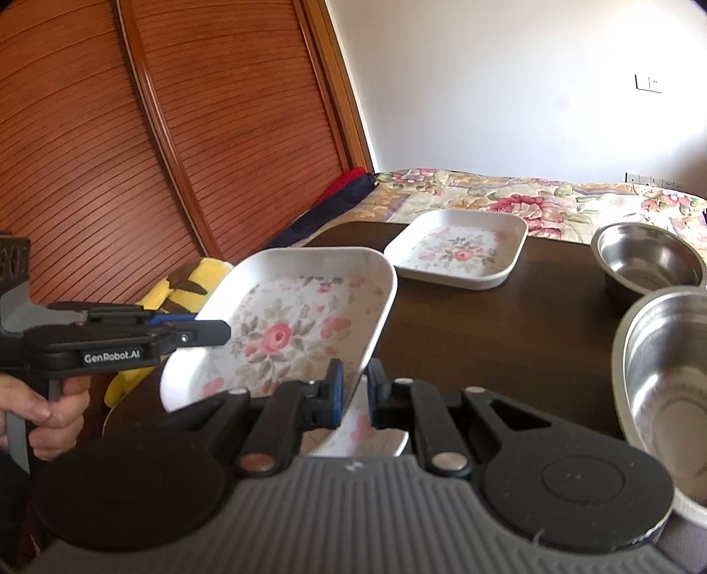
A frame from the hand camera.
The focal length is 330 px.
camera proximity the spot at pixel (614, 232) vs the spot at pixel (225, 102) - the spot at pixel (614, 232)
camera proximity the spot at pixel (384, 214) vs the spot at pixel (229, 185) - the spot at pixel (229, 185)
camera proximity the spot at pixel (284, 52) vs the spot at pixel (125, 56) - the spot at pixel (125, 56)
camera-to-spot at pixel (563, 186) distance - 1007mm
est. distance the spot at pixel (384, 214) to the spot at pixel (563, 186) - 707mm
